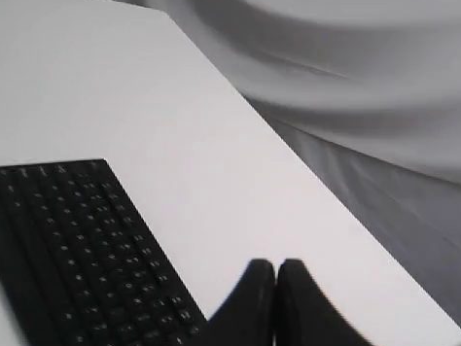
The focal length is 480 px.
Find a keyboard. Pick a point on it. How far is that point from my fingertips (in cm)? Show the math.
Where the fingertips would meet: at (275, 319), depth ≈ 12.0 cm
Keyboard: at (76, 261), depth ≈ 45.3 cm
Ahead = object depth − fingertip depth = 45.3 − 12.0 = 33.3 cm
Right of the fingertips ≈ -18.3 cm
Down from the fingertips ≈ 3.9 cm
Total distance = √(ahead² + right² + down²) = √(33.3² + (-18.3)² + 3.9²) = 38.2 cm
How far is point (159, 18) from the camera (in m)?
1.100
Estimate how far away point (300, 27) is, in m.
1.364
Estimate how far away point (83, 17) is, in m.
0.928
